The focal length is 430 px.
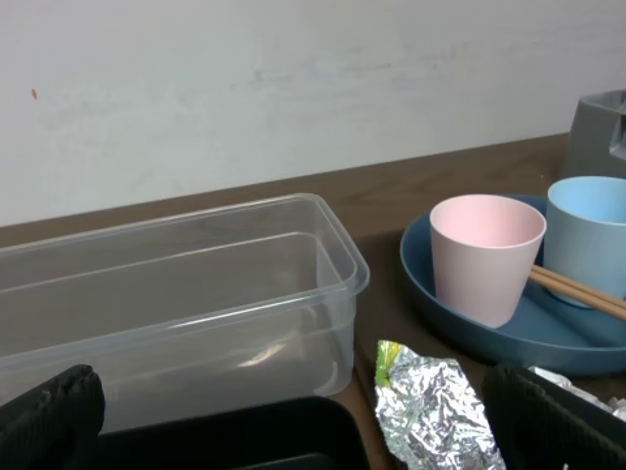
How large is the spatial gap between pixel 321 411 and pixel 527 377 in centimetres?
17.6

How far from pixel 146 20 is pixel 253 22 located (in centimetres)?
12.5

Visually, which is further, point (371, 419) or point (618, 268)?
point (618, 268)

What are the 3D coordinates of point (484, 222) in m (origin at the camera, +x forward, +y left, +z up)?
(0.328, -0.129, 0.009)

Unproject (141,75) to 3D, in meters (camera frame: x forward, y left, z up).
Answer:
(0.508, 0.211, 0.197)

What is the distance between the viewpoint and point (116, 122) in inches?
20.74

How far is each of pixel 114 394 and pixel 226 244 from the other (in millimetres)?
143

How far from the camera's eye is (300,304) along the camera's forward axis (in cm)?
23.2

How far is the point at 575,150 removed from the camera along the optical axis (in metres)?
0.512

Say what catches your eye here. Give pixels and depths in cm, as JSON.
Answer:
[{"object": "pink cup", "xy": [485, 255], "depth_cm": 27.6}, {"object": "foil wrapper", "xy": [437, 415], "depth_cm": 24.2}]

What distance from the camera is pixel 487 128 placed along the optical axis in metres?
0.656

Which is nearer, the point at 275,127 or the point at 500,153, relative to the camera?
the point at 275,127

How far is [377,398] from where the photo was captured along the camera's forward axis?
0.248 m

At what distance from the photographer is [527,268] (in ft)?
0.957

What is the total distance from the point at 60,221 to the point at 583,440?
63.0 cm

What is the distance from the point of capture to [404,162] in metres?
0.638

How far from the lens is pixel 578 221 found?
296mm

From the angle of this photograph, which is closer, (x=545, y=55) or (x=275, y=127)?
(x=275, y=127)
